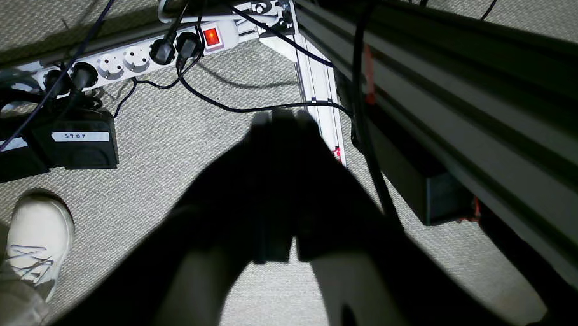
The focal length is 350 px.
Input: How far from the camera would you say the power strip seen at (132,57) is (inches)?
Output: approx. 24.8 in
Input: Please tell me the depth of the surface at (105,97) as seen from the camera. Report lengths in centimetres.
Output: approx. 72.3 cm
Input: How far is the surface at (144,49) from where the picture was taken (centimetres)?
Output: approx. 62.5 cm
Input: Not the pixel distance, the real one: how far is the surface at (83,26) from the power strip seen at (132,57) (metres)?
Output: approx. 0.140 m
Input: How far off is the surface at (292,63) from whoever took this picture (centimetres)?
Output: approx. 77.2 cm
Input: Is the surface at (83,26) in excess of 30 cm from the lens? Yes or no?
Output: yes
